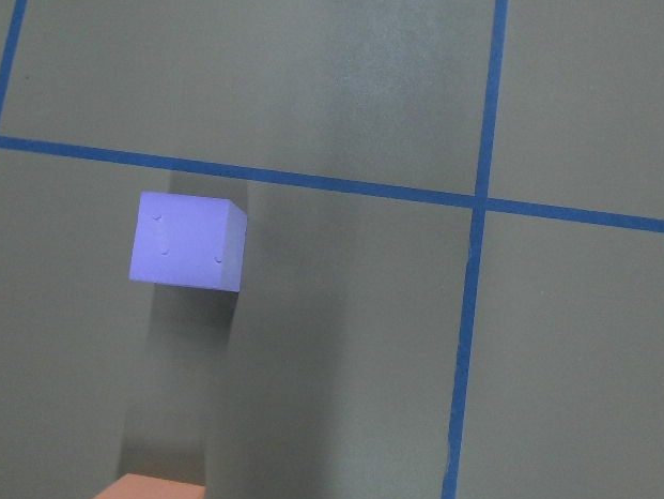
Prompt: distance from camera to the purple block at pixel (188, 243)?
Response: Approx. 32.9 cm.

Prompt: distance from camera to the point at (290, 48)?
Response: Approx. 40.8 cm.

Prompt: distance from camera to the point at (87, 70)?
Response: Approx. 41.1 cm.

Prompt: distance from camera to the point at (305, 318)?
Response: Approx. 38.2 cm.

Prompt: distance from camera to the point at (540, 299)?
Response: Approx. 37.8 cm.

